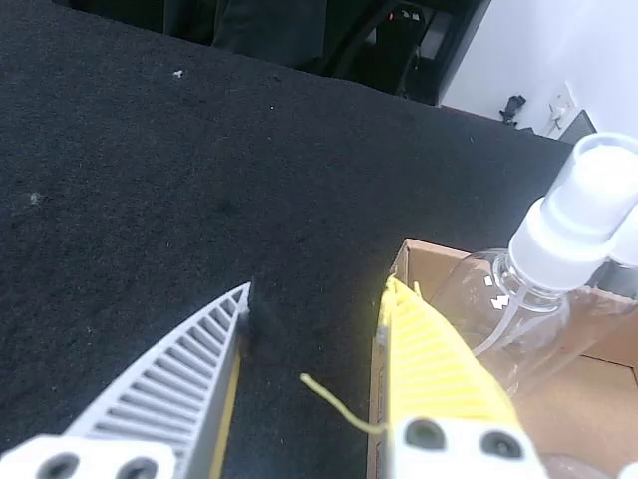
From the lens, the point at (137,177) is about 0.274m away.
The range from the camera to the point at (289,370) is 0.216m.
The segment joining the point at (289,370) and the point at (217,67) has a length of 0.264m.
The 3D distance between the point at (39,257) and the point at (612,34) comes to 1.328m.
Between the point at (601,31) and the point at (217,67), the nearer to the camera turns out to be the point at (217,67).
For the point at (612,34) versus the point at (39,257), closer to the camera is the point at (39,257).
The depth of the point at (365,234) is 0.287m.
